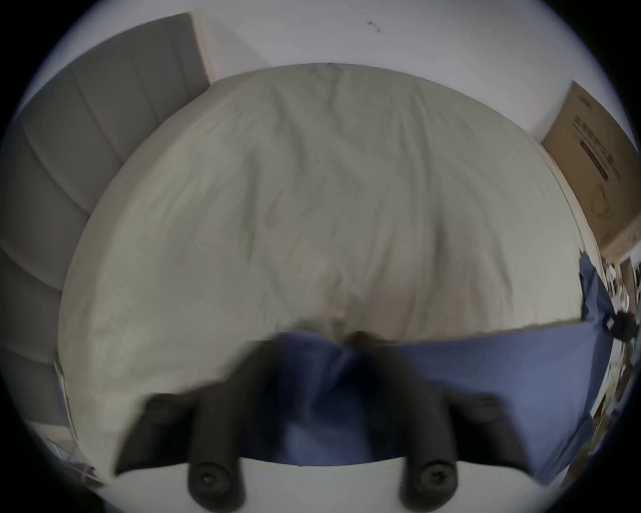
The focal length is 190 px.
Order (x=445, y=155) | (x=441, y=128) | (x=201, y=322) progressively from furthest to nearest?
(x=441, y=128) → (x=445, y=155) → (x=201, y=322)

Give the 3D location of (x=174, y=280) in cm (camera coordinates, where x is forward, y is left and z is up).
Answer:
(12.0, 11.5, -1.8)

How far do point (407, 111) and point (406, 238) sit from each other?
0.242 m

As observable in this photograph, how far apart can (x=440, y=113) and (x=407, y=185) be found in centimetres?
24.9

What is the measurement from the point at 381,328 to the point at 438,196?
0.124 meters

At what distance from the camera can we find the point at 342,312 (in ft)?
0.356

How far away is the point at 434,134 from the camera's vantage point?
0.188m

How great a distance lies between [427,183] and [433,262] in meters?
0.080

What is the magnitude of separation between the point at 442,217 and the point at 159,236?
0.834 feet

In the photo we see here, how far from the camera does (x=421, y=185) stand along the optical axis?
0.146 meters

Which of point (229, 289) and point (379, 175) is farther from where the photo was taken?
point (379, 175)

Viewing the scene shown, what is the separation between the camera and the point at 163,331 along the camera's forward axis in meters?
0.104

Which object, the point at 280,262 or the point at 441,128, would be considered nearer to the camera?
the point at 280,262

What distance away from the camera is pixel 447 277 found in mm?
113

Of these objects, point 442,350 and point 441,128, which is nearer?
point 442,350

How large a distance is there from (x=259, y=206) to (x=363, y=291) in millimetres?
101

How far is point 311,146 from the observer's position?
6.75 inches

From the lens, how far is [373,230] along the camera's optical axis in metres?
0.129

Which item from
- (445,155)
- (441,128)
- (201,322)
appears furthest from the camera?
(441,128)

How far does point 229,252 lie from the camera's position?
12.7 cm

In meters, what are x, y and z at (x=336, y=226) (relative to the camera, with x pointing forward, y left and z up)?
(0.131, -0.011, 0.022)

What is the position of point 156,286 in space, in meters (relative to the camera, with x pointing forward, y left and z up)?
(0.118, 0.137, -0.024)

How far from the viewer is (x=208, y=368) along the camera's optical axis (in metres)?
0.095
